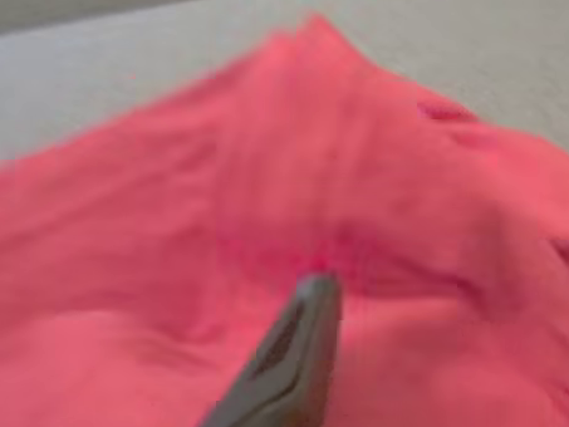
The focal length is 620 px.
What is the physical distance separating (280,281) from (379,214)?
26 millimetres

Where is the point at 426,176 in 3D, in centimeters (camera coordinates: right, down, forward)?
(2.7, -0.7, 11.5)

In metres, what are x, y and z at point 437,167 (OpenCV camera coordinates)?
(0.029, -0.009, 0.115)

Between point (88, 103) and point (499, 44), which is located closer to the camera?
point (88, 103)

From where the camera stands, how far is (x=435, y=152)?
11.6cm

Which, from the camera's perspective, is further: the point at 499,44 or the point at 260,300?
the point at 499,44

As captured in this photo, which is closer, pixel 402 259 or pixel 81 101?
pixel 402 259

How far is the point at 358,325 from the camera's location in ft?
0.396

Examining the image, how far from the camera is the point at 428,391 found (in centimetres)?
11.4

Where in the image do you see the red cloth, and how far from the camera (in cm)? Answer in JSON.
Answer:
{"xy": [156, 322], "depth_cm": 13.2}

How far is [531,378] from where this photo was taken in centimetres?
11.2

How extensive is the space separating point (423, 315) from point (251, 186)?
4.3cm

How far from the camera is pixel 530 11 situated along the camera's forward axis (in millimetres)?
353

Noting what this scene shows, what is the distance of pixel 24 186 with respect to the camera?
0.144 metres

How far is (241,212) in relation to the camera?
130mm

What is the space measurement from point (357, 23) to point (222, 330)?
0.784ft

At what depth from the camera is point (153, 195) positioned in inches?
5.50

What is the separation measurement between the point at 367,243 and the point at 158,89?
0.568ft
